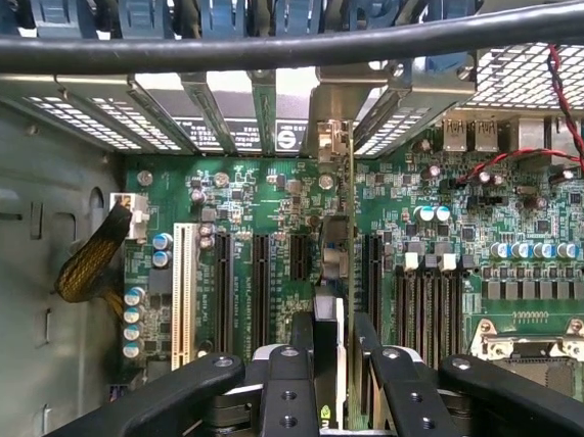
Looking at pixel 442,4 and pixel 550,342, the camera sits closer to pixel 442,4.
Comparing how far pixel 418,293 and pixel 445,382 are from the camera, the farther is pixel 418,293.
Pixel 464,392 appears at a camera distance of 9.6 cm.
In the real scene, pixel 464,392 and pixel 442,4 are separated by 9.6 cm, point to point.
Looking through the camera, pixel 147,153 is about 22.2 cm away.
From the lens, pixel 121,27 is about 10.2 cm away.
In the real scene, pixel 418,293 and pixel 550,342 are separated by 8.1 cm, point to point.
